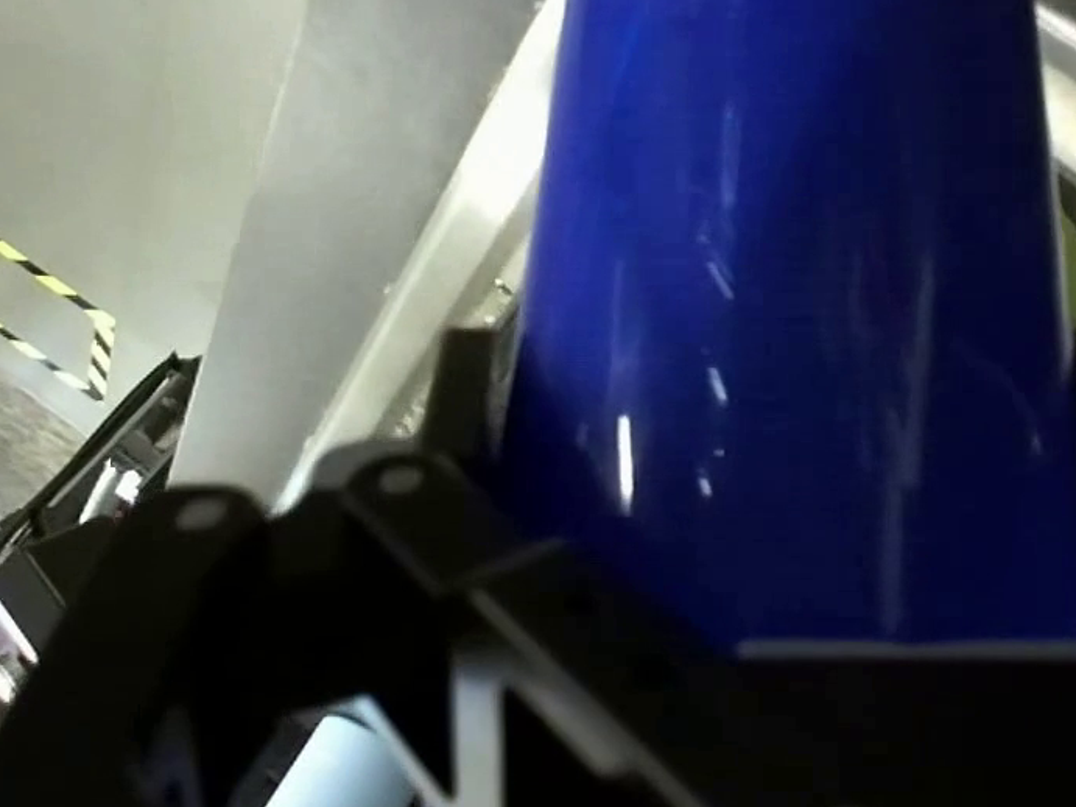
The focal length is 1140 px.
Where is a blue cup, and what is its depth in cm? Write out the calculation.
Location: (799, 164)
Endpoints: (538, 215), (1054, 215)
Span in pixels = 1054 − 538 = 516 px
Real span ≈ 6.0 cm
Distance = focal length × real span / span in pixels = 1140 × 6.0 / 516 = 13.3 cm
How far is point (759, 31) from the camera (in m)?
0.128
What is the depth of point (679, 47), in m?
0.132
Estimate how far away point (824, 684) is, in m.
0.088
